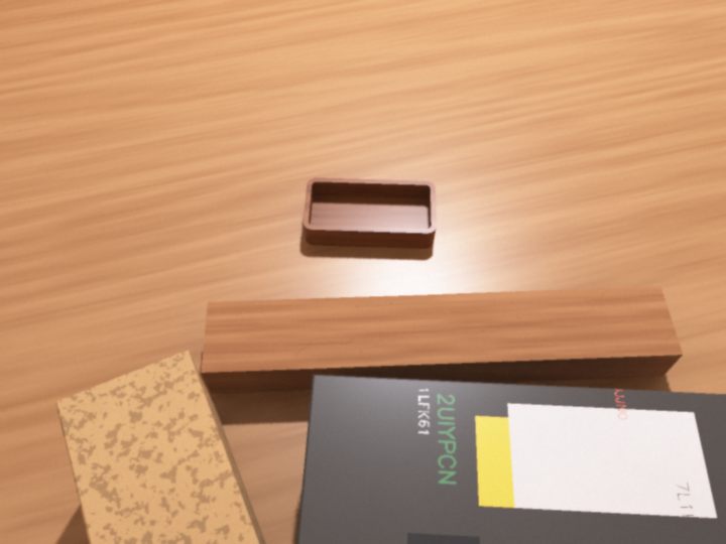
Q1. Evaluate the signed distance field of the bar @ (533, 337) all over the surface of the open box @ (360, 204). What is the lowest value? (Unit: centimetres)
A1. 4.0 centimeters

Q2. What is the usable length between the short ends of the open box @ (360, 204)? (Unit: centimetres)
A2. 6.1 centimeters

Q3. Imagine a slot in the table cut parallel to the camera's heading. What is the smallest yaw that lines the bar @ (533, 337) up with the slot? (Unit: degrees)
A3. 87°

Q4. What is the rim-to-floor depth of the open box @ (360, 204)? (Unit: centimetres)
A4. 1.1 centimeters

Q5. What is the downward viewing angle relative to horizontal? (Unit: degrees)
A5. 57°

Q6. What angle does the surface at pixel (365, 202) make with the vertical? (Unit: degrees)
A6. 90°

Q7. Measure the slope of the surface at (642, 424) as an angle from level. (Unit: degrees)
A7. 0°

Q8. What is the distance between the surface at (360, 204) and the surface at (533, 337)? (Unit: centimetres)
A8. 11.8 centimeters

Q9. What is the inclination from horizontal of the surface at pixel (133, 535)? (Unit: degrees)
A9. 0°

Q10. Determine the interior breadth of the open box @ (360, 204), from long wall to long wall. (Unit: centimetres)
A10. 2.8 centimeters

